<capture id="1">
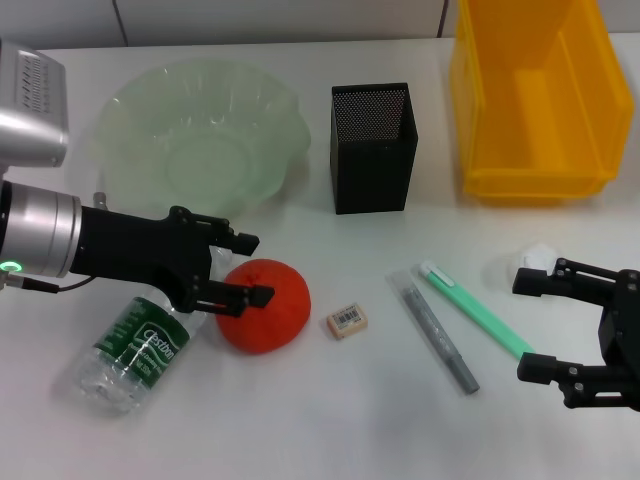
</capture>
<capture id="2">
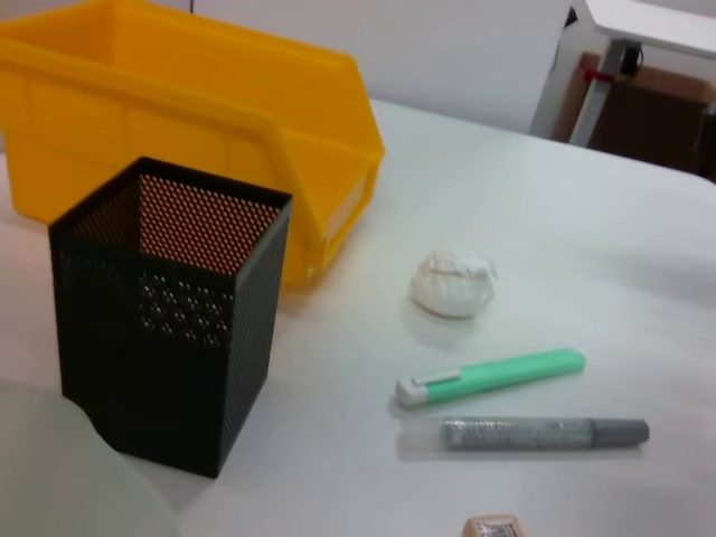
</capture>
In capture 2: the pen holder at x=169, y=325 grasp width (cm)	9
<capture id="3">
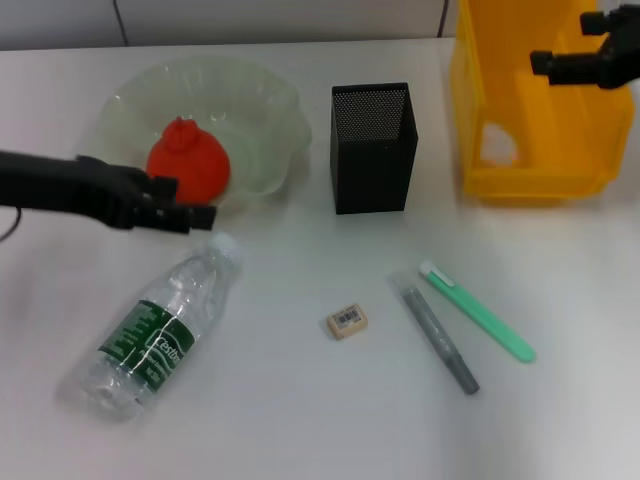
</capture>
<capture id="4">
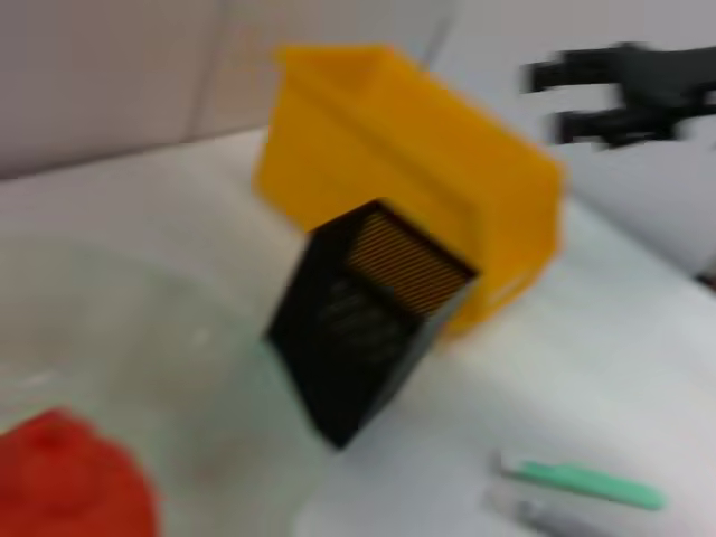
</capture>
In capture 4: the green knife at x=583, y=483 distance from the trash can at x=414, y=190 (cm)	21
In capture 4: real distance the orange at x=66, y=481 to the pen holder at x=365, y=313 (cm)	15
